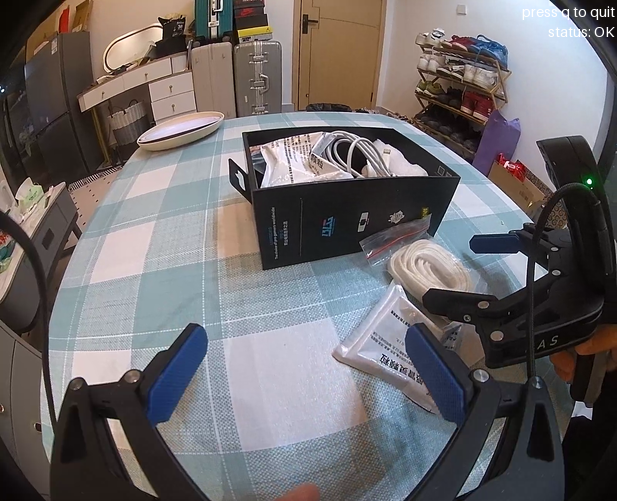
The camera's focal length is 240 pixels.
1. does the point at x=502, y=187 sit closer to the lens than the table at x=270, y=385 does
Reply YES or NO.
NO
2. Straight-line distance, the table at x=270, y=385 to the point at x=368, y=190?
14.2 cm
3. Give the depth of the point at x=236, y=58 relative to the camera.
116.9 cm
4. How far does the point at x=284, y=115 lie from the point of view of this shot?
49.8 cm
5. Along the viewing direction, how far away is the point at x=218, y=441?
9.9 cm
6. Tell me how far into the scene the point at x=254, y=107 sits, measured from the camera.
149.6 cm
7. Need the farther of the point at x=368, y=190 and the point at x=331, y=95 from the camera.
The point at x=331, y=95
